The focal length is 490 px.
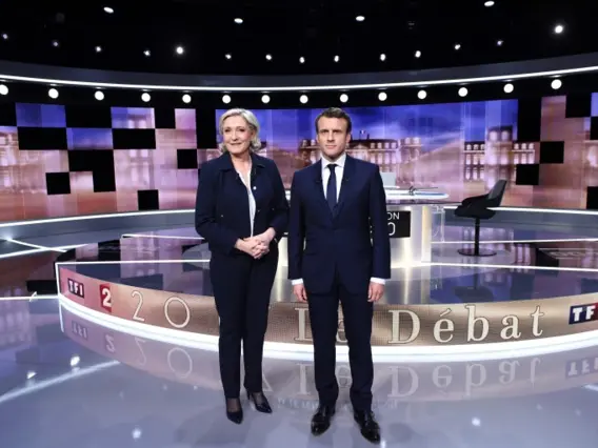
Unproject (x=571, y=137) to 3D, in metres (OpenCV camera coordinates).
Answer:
(4.32, -1.38, 7.69)

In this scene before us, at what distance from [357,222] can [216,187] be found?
616 mm

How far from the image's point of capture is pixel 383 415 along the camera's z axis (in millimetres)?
2186

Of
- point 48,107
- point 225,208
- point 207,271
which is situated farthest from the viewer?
point 48,107

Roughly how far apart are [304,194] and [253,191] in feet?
0.82

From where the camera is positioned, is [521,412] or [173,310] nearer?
[521,412]

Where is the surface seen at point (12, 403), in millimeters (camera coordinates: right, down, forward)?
(-1388, 869, 2372)

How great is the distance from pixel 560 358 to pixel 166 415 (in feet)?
7.20

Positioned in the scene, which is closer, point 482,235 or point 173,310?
point 173,310

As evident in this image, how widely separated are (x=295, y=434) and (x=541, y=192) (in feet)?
24.3

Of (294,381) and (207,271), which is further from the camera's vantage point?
(207,271)

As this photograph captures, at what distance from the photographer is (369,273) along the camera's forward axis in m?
1.94

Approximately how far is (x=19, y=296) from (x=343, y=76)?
19.0 feet

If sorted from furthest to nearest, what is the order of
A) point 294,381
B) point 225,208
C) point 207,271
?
point 207,271
point 294,381
point 225,208

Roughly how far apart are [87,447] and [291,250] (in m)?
1.14

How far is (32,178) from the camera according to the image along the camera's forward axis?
7.71 metres

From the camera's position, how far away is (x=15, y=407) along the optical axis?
7.64ft

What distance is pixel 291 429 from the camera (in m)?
2.08

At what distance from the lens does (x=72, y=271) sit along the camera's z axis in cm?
399

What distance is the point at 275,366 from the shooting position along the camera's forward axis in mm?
2759

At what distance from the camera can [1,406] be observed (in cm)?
234

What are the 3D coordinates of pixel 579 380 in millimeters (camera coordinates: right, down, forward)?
(1462, 814, 2526)

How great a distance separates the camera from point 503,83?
769 cm
